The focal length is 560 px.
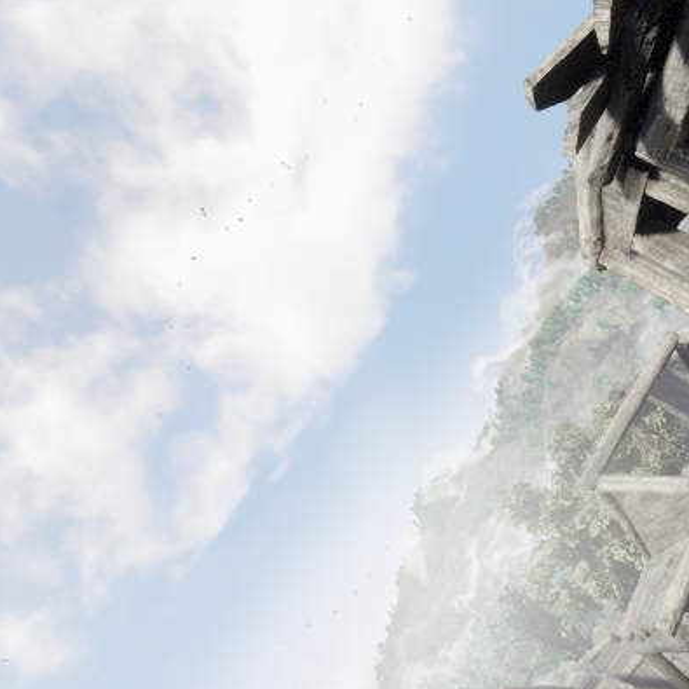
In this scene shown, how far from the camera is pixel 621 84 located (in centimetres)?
538

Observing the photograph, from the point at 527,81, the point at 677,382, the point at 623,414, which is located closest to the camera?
the point at 527,81

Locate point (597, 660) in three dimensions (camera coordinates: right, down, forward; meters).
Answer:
(15.53, 19.38, 32.18)

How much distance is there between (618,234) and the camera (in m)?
7.17

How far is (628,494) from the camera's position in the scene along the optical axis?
44.7 ft

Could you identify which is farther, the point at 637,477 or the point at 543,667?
the point at 543,667

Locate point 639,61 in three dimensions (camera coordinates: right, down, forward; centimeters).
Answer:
(268, -252, 520)

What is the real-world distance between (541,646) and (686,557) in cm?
3153

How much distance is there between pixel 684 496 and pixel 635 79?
32.7 ft

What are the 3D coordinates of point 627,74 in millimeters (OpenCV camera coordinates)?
(2629, -2461, 5303)

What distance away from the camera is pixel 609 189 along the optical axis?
22.6 feet

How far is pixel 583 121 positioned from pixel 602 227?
2.69 m

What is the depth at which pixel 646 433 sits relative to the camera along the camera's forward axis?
86.4ft

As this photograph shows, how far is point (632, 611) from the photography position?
16.2 meters

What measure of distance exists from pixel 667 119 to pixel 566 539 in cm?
2267

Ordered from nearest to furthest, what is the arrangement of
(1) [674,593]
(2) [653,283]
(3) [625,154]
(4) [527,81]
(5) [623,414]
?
1. (4) [527,81]
2. (3) [625,154]
3. (2) [653,283]
4. (1) [674,593]
5. (5) [623,414]

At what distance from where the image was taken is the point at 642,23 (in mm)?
4908

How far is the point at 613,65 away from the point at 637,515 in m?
12.8

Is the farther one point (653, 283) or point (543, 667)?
point (543, 667)

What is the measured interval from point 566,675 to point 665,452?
57.9m

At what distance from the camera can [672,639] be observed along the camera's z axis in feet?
40.9

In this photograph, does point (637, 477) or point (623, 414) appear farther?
point (623, 414)

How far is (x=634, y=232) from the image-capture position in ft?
22.9
